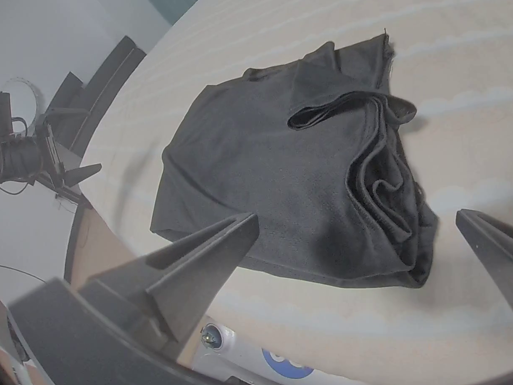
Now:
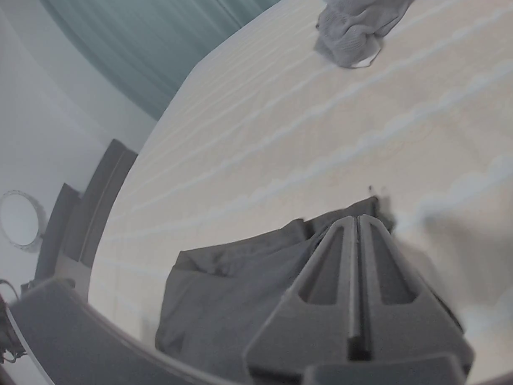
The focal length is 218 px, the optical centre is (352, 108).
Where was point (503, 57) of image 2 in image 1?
out of view
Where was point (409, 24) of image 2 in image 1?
out of view
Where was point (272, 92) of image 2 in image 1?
out of view
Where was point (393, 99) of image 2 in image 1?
out of view
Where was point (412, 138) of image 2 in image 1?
[417, 16]
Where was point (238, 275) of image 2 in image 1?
[273, 77]
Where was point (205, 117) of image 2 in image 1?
[242, 6]
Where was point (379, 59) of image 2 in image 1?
out of view
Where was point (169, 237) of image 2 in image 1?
[197, 84]
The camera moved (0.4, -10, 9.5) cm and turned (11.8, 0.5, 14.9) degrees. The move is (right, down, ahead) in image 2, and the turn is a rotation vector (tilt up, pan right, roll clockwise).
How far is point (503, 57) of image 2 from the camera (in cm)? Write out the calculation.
Same point in image 1: out of view, so can't triangulate
Depth by eye: about 17.7 cm
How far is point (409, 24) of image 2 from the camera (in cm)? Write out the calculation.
Same point in image 1: out of view, so can't triangulate
Depth by eye: about 28.9 cm
